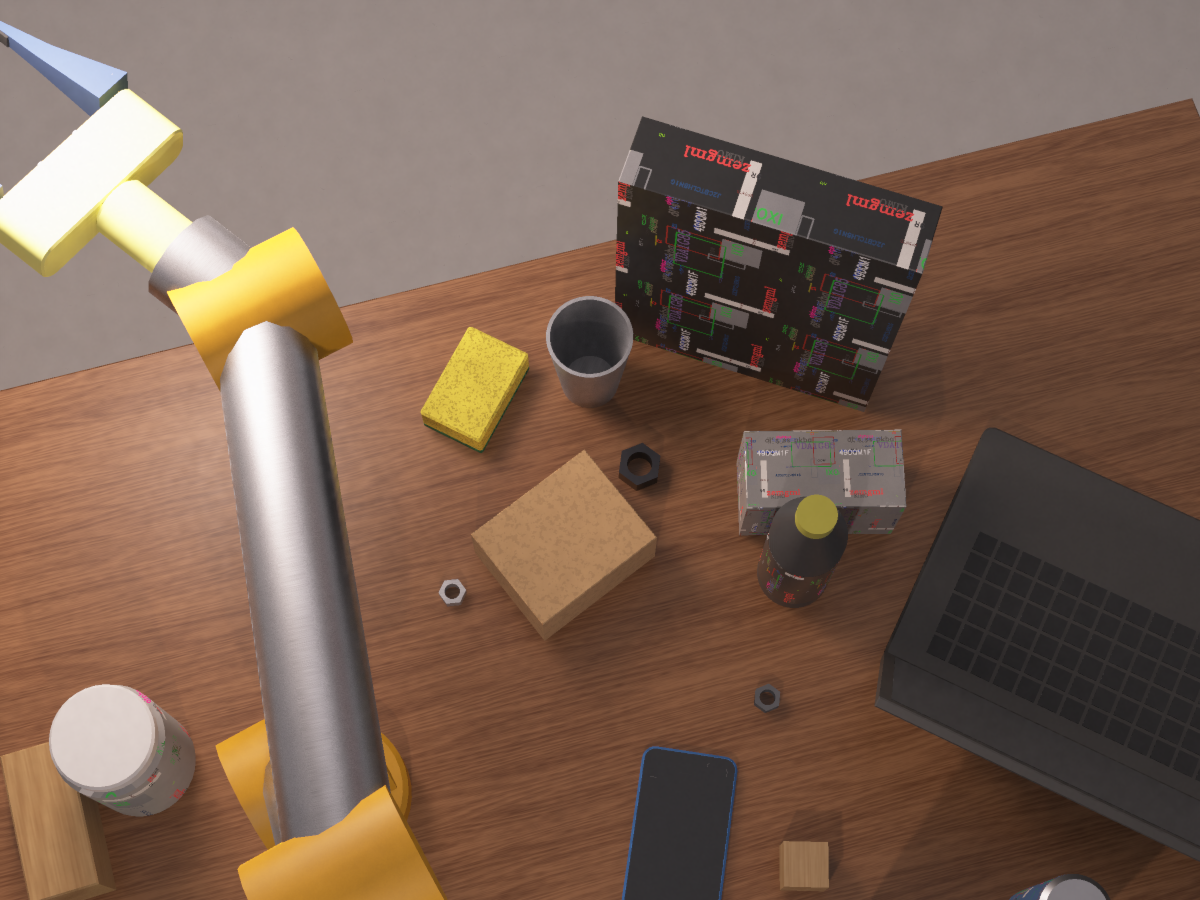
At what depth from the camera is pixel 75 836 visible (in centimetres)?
139.1

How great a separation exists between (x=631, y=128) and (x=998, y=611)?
1.22 meters

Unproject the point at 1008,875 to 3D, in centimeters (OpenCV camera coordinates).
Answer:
(31.6, 33.0, 144.0)

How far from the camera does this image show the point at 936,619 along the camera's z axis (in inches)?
58.66

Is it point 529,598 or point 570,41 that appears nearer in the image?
point 529,598

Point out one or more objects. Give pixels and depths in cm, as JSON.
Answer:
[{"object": "cube", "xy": [804, 866], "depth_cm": 140.8}, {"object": "cup", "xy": [589, 348], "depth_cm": 155.5}]

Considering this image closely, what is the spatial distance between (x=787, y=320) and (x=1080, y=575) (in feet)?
1.06

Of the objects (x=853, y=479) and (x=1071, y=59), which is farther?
(x=1071, y=59)

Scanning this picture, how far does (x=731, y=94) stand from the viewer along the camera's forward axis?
2551mm

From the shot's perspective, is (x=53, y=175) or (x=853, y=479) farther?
(x=853, y=479)

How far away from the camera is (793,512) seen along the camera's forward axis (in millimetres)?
1377

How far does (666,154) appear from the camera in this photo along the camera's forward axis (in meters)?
1.31

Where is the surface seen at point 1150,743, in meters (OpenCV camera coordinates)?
(0.432, 0.230, 1.459)

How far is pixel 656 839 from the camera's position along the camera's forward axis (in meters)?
1.44

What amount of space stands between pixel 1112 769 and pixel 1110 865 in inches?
3.51

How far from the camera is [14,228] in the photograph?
123.8 centimetres

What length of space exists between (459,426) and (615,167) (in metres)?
1.07

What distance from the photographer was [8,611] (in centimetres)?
150.2
